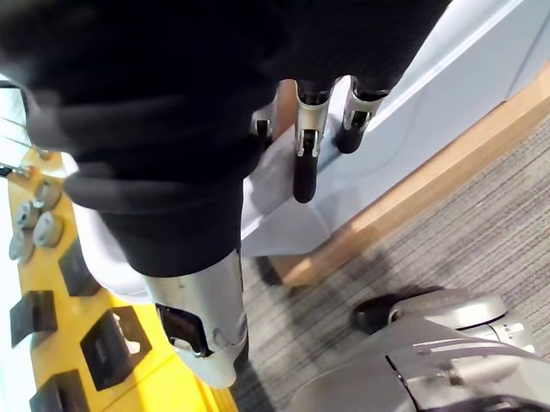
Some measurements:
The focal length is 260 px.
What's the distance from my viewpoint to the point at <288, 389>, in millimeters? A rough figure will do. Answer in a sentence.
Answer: The point at <288, 389> sits about 604 mm away.
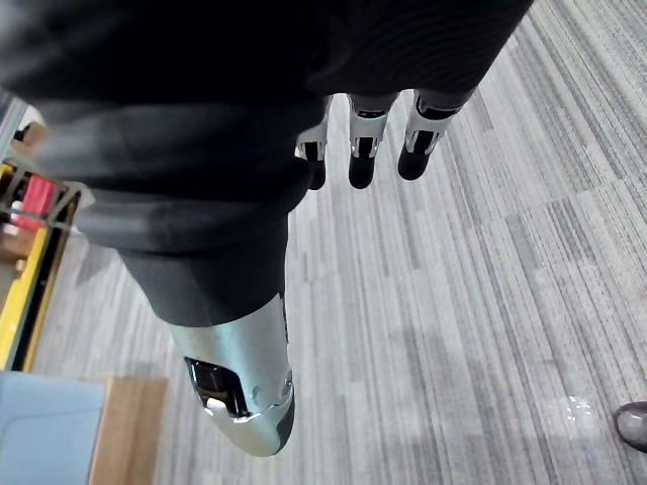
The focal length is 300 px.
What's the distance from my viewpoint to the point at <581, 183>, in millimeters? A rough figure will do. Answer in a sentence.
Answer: The point at <581, 183> sits about 545 mm away.
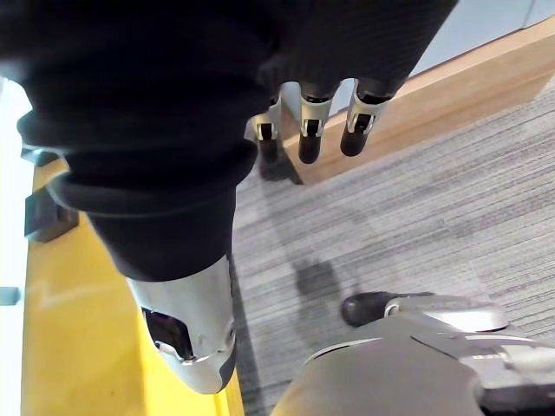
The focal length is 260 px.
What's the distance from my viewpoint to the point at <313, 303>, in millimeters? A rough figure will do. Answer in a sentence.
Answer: The point at <313, 303> sits about 615 mm away.
